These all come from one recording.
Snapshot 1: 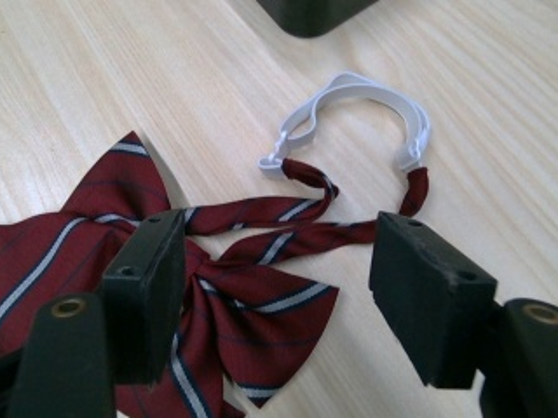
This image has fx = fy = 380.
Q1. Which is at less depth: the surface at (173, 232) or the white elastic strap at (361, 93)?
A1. The surface at (173, 232).

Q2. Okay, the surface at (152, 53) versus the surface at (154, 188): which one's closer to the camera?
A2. The surface at (154, 188).

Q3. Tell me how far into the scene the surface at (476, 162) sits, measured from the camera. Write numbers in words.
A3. Nineteen centimetres.

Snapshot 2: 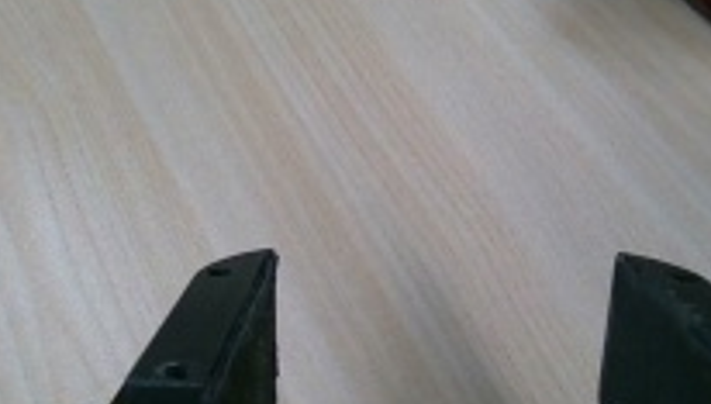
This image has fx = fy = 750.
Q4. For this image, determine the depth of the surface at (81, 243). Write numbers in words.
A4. Seventeen centimetres.

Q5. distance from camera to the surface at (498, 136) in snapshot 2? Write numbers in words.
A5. Seventeen centimetres.

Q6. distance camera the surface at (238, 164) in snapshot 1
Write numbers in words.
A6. Eighteen centimetres.

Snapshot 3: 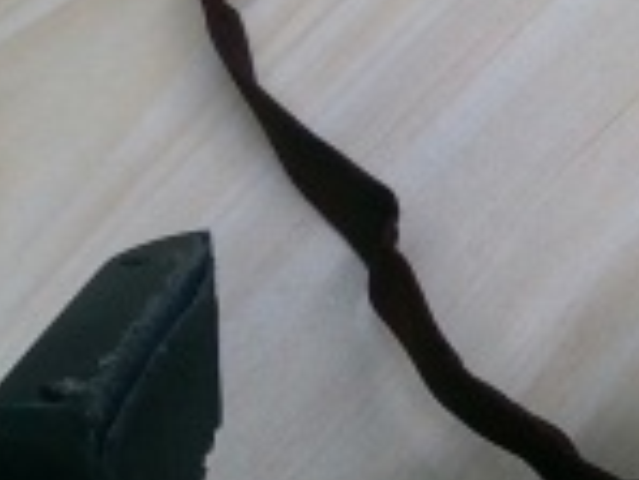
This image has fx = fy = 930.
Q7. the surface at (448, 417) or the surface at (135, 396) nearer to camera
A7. The surface at (135, 396).

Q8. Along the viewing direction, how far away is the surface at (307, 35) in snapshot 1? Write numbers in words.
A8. Twenty centimetres.

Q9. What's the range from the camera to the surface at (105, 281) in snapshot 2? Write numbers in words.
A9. Seventeen centimetres.

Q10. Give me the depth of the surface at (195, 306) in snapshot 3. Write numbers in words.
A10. Nine centimetres.

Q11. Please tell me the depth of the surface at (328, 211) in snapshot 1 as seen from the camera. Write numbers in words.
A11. Eighteen centimetres.

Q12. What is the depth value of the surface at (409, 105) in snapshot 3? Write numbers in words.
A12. Seventeen centimetres.

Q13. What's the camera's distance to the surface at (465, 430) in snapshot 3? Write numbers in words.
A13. Fourteen centimetres.

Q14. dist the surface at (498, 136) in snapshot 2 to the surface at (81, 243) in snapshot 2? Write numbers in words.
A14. Ten centimetres.

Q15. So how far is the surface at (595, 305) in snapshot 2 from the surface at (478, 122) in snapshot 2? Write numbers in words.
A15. Five centimetres.

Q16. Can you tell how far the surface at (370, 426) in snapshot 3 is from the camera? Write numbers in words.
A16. Fifteen centimetres.

